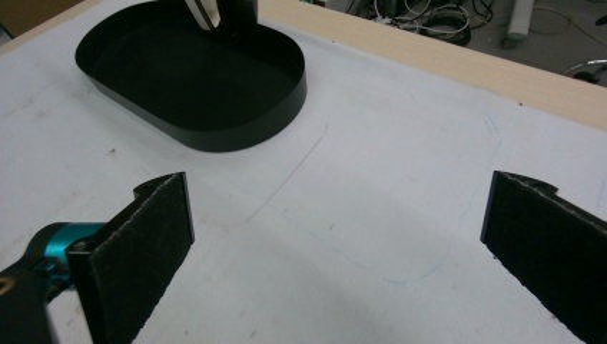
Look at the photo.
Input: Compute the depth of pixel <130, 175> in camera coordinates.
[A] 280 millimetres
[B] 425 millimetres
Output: [A]
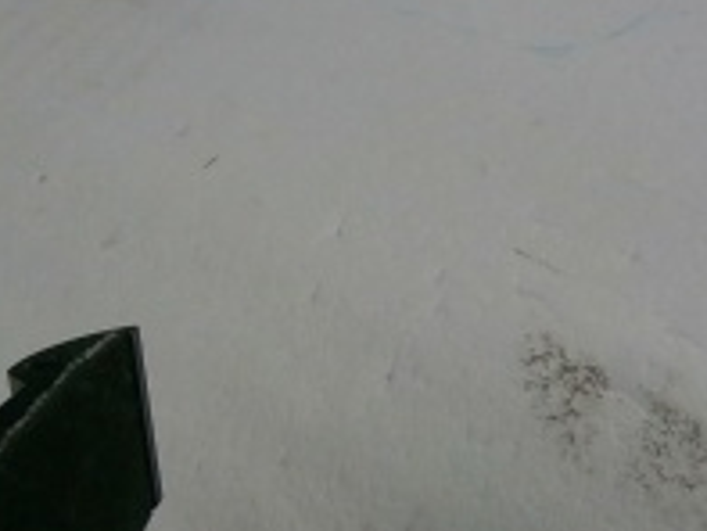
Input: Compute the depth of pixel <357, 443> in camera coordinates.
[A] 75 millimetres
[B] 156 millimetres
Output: [B]
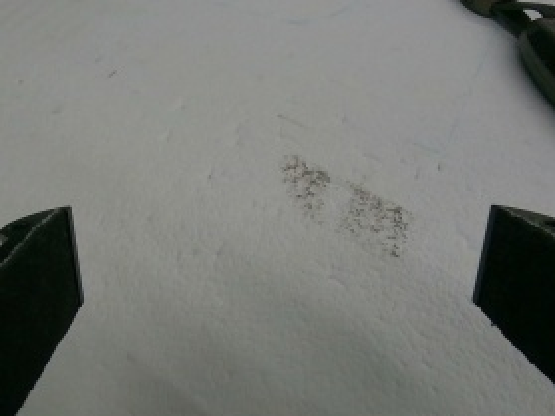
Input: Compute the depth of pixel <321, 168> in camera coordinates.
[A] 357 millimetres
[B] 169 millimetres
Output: [B]
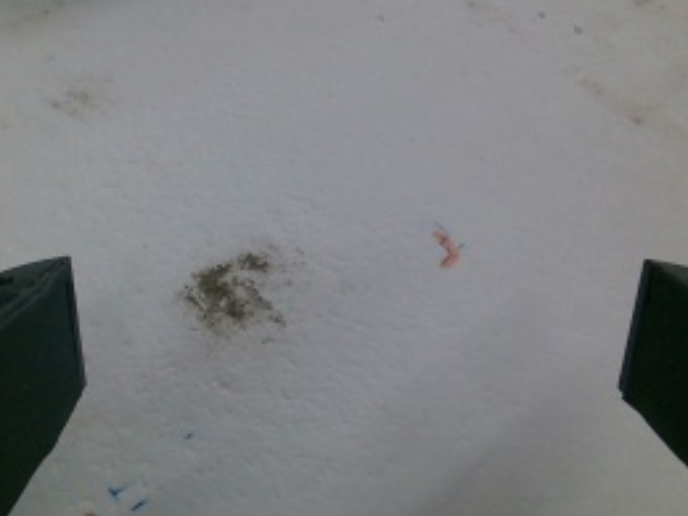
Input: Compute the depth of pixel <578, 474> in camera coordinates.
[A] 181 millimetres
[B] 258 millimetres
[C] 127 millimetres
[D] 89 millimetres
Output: [C]
